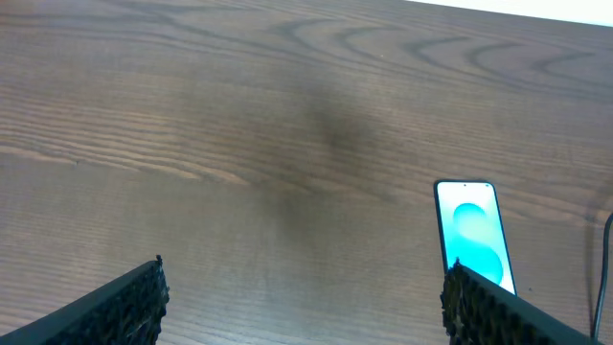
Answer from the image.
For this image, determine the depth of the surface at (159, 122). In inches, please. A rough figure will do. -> Around 16in
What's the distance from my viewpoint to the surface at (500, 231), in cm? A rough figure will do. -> Around 37cm
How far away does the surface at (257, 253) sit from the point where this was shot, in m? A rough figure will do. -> Around 0.35m
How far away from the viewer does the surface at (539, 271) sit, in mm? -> Around 361mm
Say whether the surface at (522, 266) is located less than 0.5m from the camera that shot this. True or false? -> True
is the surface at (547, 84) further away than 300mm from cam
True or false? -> True
